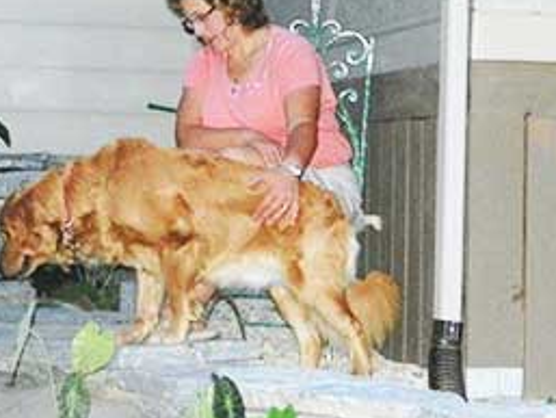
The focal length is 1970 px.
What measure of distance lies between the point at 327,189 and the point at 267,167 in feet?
0.94

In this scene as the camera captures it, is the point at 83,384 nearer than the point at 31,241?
Yes

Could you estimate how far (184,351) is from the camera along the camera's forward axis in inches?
208

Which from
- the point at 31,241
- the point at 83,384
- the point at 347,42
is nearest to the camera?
the point at 83,384

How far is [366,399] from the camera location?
4.23m

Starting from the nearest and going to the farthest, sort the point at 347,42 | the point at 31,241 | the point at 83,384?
the point at 83,384 < the point at 31,241 < the point at 347,42

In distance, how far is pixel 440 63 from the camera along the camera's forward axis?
19.4 ft

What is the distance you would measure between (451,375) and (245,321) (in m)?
1.46

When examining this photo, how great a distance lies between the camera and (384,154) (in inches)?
262

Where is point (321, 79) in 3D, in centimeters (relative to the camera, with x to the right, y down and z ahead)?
(13, -38, 574)

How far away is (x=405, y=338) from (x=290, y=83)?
3.42ft

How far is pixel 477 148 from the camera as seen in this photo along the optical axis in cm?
578

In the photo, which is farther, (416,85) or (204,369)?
(416,85)

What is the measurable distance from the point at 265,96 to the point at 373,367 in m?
0.93

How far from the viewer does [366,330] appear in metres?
5.33

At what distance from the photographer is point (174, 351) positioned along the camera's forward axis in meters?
5.29

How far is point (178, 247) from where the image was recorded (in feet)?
17.5

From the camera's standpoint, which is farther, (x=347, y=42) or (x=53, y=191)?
(x=347, y=42)

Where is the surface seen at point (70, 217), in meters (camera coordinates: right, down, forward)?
(-0.56, 0.02, 5.35)

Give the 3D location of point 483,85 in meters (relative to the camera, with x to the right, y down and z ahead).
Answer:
(0.60, -0.36, 5.79)

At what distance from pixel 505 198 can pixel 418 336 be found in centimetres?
60

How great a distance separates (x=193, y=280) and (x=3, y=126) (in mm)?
3977

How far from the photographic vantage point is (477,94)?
5.79 metres
